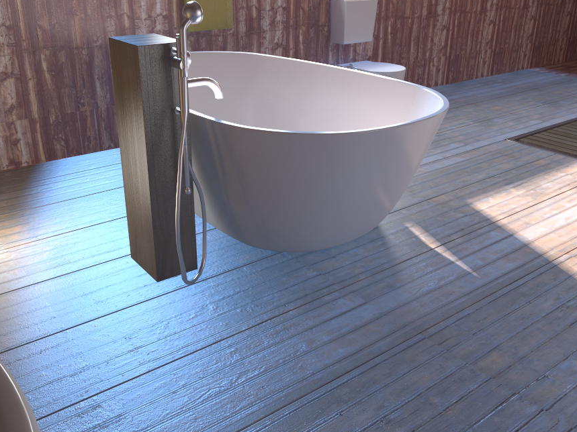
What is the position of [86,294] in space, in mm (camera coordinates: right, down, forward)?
(-799, 313, 2350)

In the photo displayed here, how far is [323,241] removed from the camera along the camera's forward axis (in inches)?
102

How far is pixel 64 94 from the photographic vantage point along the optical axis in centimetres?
370

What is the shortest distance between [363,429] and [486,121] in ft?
11.7

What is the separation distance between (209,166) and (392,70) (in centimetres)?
257

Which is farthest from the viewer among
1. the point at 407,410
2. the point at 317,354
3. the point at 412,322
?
the point at 412,322

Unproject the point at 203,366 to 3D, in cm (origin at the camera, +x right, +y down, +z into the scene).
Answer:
(-28, 50, 197)

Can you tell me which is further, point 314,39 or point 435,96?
point 314,39

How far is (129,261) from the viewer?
2601 mm

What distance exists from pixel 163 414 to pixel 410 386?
2.52ft

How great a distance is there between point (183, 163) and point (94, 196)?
1.14 meters

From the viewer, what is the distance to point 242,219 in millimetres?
2545

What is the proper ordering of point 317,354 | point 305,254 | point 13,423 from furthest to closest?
point 305,254
point 317,354
point 13,423

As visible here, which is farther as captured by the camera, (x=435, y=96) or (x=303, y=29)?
(x=303, y=29)

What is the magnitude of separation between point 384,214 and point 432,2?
3.49 meters

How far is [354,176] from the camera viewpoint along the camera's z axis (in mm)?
2325

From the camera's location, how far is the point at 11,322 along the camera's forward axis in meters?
2.17

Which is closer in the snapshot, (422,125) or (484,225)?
(422,125)

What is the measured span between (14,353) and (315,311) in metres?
1.07

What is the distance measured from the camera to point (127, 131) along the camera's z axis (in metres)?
2.31

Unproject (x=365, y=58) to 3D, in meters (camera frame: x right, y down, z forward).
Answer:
(0.67, -1.38, 5.18)

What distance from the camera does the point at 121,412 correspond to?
177 centimetres

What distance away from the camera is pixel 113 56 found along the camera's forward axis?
7.35 feet
